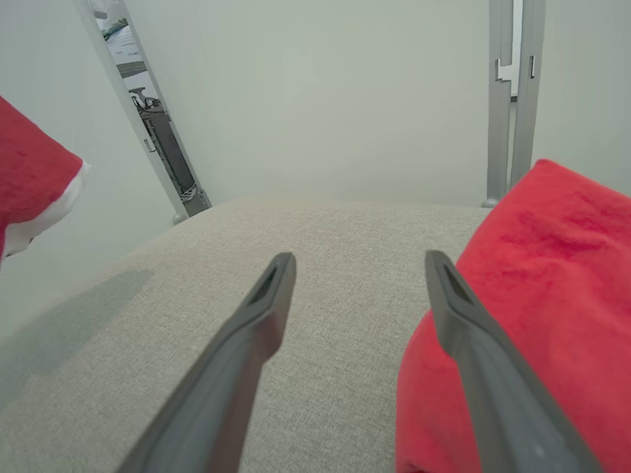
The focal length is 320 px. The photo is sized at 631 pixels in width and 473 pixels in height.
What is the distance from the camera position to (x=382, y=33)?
1.978ft

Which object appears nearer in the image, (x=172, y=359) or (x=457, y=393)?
(x=457, y=393)

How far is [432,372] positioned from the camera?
11.0cm

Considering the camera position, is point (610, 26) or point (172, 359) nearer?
point (172, 359)

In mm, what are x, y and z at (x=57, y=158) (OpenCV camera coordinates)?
(-252, -76, 337)

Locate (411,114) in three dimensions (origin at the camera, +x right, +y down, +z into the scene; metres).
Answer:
(0.197, -0.249, 0.645)

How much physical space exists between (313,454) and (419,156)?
62.0 cm

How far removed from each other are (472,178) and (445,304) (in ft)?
2.090

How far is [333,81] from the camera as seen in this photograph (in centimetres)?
70.9

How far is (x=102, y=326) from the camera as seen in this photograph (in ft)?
1.153

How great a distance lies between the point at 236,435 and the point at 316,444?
0.143 m

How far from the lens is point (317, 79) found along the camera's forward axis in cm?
73.1

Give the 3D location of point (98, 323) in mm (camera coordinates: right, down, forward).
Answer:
(-226, 91, 359)

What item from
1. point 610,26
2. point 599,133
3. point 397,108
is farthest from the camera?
point 397,108

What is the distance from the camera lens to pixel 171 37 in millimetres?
924

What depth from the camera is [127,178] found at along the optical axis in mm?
863

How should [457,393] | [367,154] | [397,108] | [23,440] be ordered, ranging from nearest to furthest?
1. [457,393]
2. [23,440]
3. [397,108]
4. [367,154]

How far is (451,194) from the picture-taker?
26.70 inches

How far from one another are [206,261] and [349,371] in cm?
25.0

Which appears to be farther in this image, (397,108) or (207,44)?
(207,44)

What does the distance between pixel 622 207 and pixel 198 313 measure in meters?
0.321

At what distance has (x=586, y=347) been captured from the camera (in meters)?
0.086

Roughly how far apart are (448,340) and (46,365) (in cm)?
39.4
